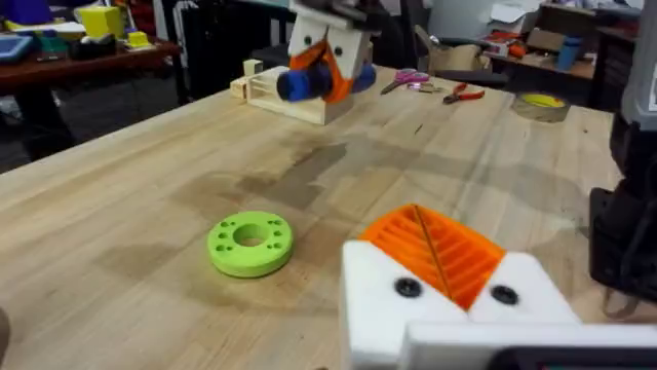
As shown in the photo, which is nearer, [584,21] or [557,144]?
[557,144]

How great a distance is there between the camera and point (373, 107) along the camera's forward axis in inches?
30.20

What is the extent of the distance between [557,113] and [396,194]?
462 mm

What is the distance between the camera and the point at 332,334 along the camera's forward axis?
1.058ft

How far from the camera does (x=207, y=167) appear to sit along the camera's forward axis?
543 mm

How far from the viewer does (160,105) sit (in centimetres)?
291.2

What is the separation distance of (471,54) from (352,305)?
73.34 inches

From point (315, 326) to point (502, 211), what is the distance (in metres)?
0.30

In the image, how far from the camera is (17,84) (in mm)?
1146

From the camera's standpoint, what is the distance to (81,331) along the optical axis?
0.31 metres

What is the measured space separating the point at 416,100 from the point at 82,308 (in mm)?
702

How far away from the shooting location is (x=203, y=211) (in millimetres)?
457

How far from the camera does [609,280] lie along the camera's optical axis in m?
0.38

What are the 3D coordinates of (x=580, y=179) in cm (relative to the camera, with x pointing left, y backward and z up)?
(-38.5, -56.4, 1.4)

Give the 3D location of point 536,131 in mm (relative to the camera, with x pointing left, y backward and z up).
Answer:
(-397, -704, 109)

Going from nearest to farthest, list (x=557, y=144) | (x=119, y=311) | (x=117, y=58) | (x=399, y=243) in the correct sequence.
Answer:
1. (x=399, y=243)
2. (x=119, y=311)
3. (x=557, y=144)
4. (x=117, y=58)

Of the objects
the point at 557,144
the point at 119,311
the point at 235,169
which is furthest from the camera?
the point at 557,144

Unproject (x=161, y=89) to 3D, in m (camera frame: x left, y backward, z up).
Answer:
(1.405, -3.205, 0.848)

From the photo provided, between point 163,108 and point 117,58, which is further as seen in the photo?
point 163,108

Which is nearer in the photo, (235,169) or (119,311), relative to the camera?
(119,311)

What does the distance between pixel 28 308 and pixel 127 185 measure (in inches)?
7.79

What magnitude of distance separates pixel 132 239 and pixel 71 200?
12.3cm

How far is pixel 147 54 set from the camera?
141.4 centimetres
